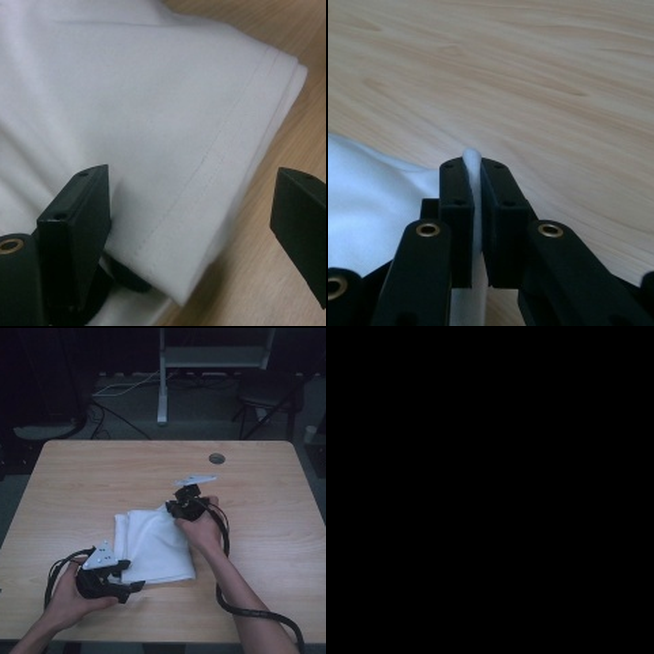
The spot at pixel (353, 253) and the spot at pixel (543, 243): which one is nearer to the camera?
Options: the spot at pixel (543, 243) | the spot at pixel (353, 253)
the spot at pixel (543, 243)

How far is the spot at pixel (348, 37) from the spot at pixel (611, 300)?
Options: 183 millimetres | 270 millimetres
270 millimetres

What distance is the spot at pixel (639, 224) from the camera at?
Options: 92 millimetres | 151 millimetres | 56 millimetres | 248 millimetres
151 millimetres

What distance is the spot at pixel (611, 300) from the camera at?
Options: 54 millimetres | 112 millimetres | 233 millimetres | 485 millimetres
54 millimetres

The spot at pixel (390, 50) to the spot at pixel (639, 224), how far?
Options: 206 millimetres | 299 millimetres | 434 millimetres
206 millimetres

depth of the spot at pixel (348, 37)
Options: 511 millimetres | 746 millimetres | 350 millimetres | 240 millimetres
240 millimetres

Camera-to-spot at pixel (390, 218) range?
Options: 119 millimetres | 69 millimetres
119 millimetres

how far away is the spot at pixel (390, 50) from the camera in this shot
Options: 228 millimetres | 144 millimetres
228 millimetres

